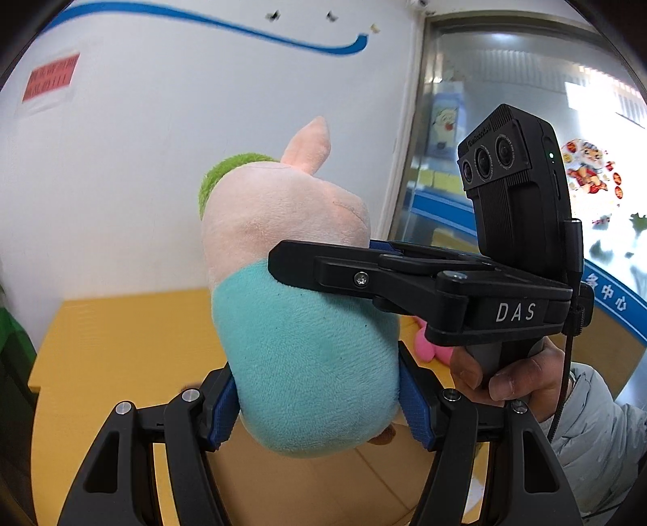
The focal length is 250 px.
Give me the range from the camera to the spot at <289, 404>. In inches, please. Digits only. 3.2
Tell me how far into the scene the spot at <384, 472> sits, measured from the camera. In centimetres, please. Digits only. 31.7
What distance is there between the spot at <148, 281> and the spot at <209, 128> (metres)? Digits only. 0.501
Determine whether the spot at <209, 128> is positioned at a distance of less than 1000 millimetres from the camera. yes
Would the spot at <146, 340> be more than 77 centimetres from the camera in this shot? no
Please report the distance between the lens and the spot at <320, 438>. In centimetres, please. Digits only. 8.2
